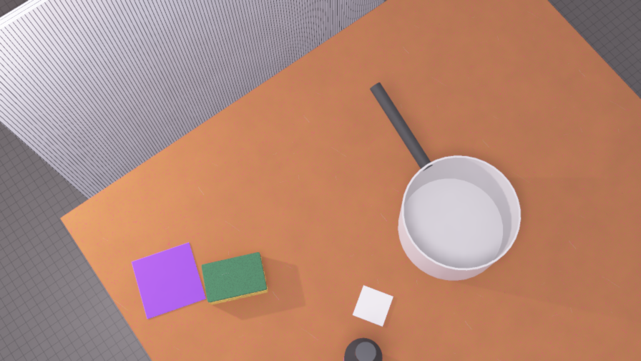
If I'm looking through this camera, how far away is the tile at (373,306)? In meters, please.
Answer:
1.33 m
How far do you reckon the surface at (465,241) is from the pot at (453,209)? In meters, please.
Answer:
0.06 m
Quick check: how far is the sponge at (234,278) from the surface at (421,221)? In meters, please.
Answer:
0.36 m
What is the distance between the surface at (116,327) and the tile at (373,306), measured point to point? In meters, please.
Answer:
0.94 m
